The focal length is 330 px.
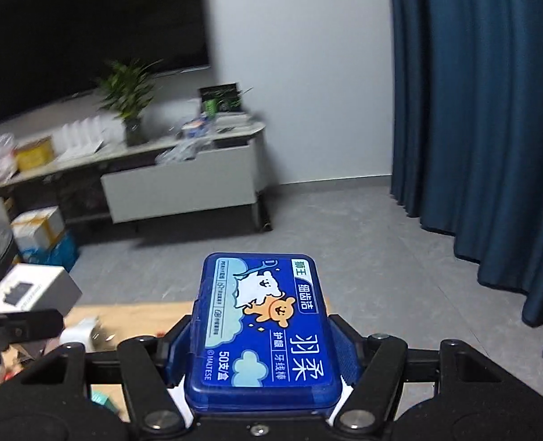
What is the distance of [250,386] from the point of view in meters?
0.09

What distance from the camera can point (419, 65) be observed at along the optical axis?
3.952 ft

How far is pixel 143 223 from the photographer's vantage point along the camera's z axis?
1.66 metres

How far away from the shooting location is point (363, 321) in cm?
93.4

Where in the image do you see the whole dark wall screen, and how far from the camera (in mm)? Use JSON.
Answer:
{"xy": [87, 26], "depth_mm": 1250}

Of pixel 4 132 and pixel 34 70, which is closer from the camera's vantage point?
pixel 34 70

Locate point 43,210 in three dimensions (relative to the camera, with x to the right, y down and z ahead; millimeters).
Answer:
(-1034, -64, 1269)

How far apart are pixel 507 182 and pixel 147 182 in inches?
50.11

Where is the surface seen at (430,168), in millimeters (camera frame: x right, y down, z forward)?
(666, -227, 1282)

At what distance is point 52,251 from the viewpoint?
3.951 ft

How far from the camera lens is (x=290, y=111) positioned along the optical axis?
1622 mm

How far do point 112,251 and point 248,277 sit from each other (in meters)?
1.49

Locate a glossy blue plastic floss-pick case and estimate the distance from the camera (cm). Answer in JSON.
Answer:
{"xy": [262, 323], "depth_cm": 11.5}

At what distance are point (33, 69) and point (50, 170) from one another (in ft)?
1.98

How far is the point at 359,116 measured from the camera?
5.367ft

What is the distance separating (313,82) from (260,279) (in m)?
1.59

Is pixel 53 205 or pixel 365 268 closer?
pixel 365 268

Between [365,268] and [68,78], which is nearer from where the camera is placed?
[365,268]

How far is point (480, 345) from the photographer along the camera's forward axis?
773 millimetres
